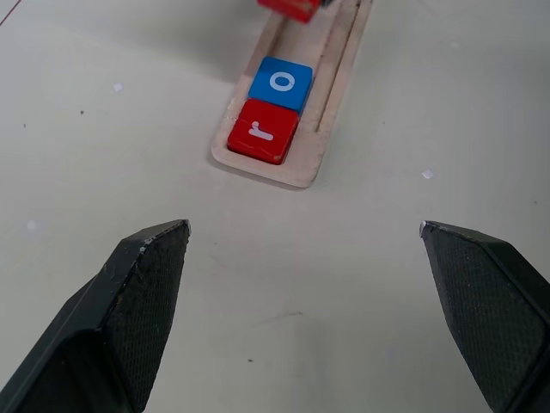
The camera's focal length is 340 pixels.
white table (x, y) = (x=113, y=146)
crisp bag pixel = not in view
